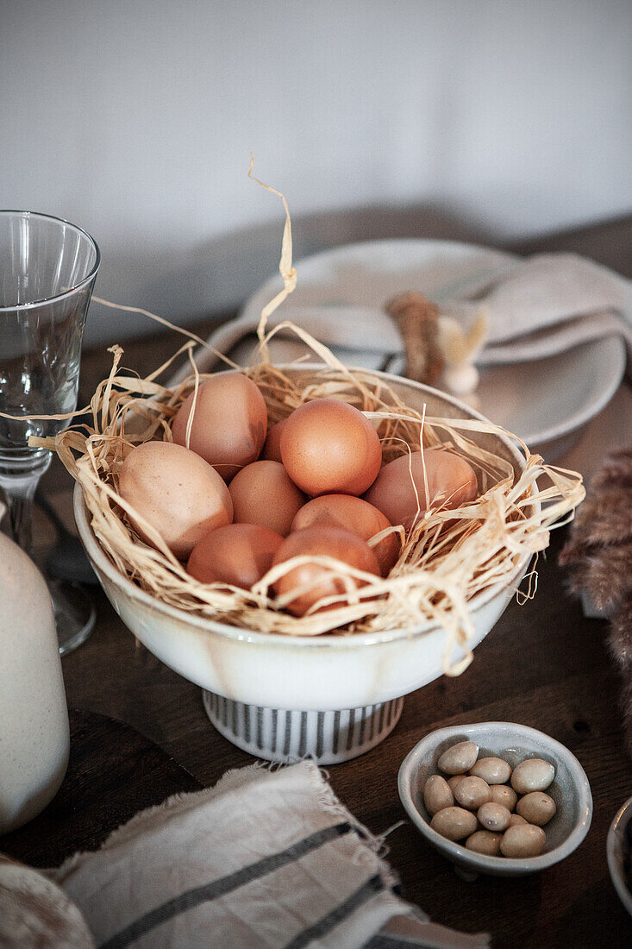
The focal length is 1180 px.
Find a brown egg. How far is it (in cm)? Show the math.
Location: (173, 493)
Endpoints: (130, 452), (211, 529)
Size in pixels = √((211 − 130)² + (529 − 452)²) = 112 px
Actual size ≈ 5.2 cm
Depth = focal length × actual size ÷ size in pixels = 1180 × 5.2 ÷ 112 = 54.8 cm
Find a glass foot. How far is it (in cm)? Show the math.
Location: (71, 614)
Endpoints: (65, 581), (76, 647)
Size in pixels = √((76 − 65)² + (647 − 581)²) = 67 px
Actual size ≈ 3.8 cm
Depth = focal length × actual size ÷ size in pixels = 1180 × 3.8 ÷ 67 = 66.9 cm
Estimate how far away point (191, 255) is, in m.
0.96
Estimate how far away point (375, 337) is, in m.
0.81
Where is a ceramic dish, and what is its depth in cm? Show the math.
Location: (302, 670)
Endpoints: (180, 674), (515, 590)
Size in pixels = √((515 − 180)² + (674 − 590)²) = 345 px
Actual size ≈ 14.9 cm
Depth = focal length × actual size ÷ size in pixels = 1180 × 14.9 ÷ 345 = 51.0 cm
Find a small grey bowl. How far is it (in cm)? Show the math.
Location: (513, 753)
Endpoints: (402, 767), (591, 816)
Size in pixels = √((591 − 402)² + (816 − 767)²) = 195 px
Actual size ≈ 8.8 cm
Depth = focal length × actual size ÷ size in pixels = 1180 × 8.8 ÷ 195 = 53.3 cm
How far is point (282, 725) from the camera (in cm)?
57.2
